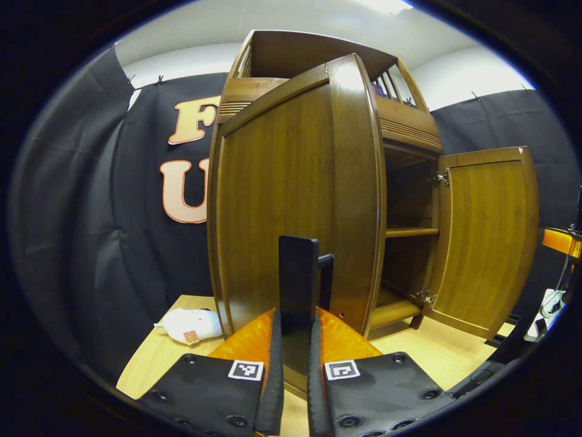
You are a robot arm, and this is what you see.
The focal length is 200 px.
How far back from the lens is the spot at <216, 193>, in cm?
31.0
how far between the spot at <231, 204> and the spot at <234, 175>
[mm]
50
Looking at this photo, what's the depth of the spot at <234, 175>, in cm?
27.5
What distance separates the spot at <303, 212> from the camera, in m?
0.172
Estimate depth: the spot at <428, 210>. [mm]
437
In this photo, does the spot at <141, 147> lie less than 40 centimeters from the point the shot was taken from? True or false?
false
